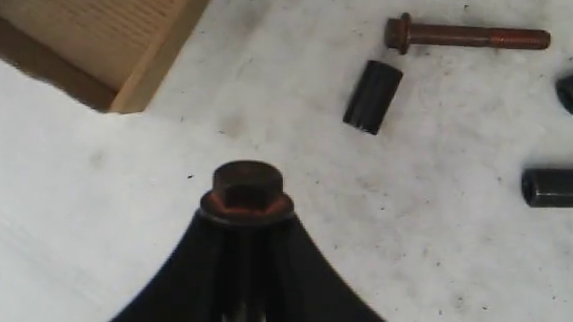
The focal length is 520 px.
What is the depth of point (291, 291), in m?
0.082
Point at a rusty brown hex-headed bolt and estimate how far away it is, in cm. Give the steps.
Location: (401, 33)
Edges: (384, 34), (532, 29)
Span in pixels = √((532 − 384)² + (34 − 29)²) = 148 px
Physical span ≈ 6.7 cm
Distance = focal length × physical span ÷ span in pixels = 520 × 6.7 ÷ 148 = 23.5 cm
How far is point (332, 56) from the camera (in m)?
0.263
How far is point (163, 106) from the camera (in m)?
0.276
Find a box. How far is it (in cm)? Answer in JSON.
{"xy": [94, 17], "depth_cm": 28.3}
